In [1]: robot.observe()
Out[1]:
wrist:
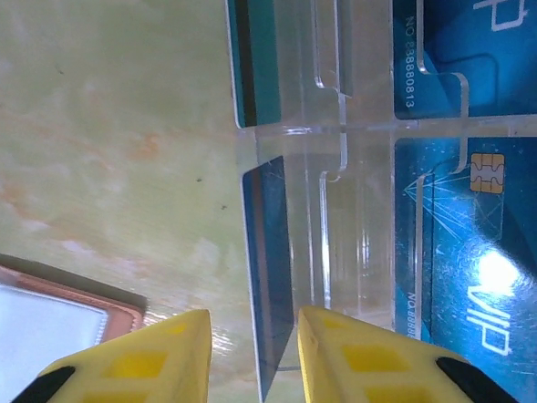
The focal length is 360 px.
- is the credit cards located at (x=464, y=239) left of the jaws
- no
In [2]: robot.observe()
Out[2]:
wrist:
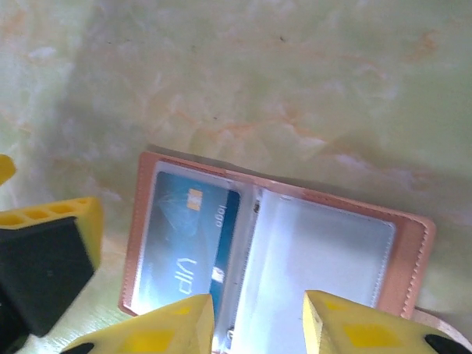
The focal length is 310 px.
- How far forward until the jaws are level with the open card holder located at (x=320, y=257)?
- 51mm
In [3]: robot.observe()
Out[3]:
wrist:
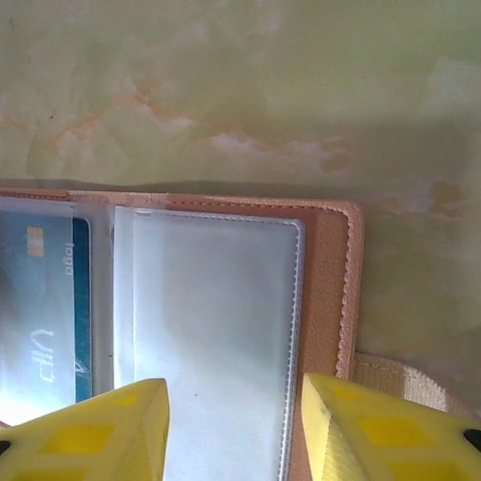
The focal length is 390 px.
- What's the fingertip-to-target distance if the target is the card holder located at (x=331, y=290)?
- 39mm
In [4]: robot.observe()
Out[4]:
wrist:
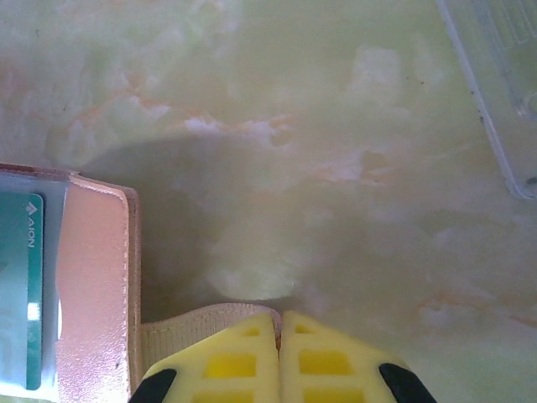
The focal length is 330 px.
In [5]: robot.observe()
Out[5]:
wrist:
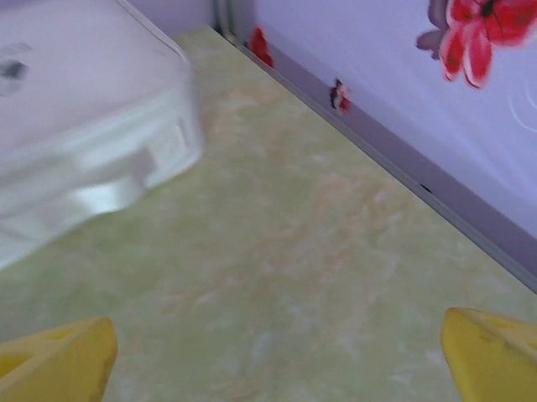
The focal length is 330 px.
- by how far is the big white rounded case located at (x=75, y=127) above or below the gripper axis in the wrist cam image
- up 26mm
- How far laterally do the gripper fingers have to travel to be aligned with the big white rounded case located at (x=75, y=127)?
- left 134mm
